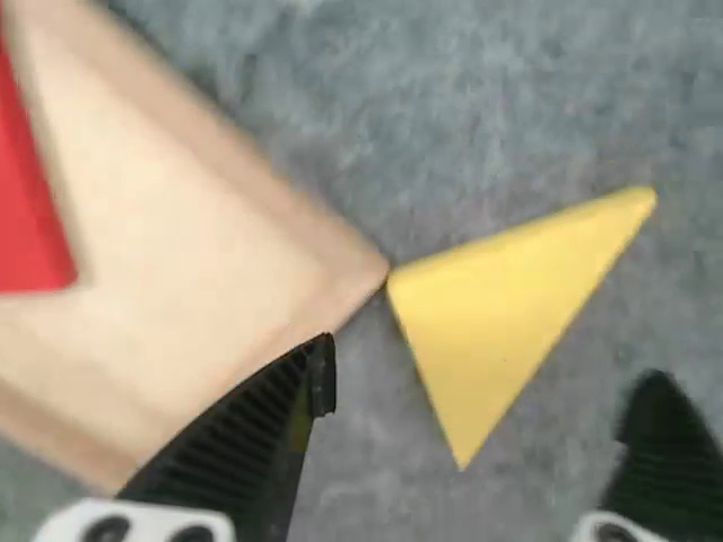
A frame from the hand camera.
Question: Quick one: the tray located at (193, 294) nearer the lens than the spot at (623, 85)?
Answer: No

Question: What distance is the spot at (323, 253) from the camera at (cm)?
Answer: 13.2 centimeters

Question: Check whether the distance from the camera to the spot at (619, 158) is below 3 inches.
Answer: No

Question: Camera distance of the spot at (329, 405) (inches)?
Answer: 4.5 inches

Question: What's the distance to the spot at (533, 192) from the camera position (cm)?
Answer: 13.2 centimeters

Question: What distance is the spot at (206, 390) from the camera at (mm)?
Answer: 159 millimeters

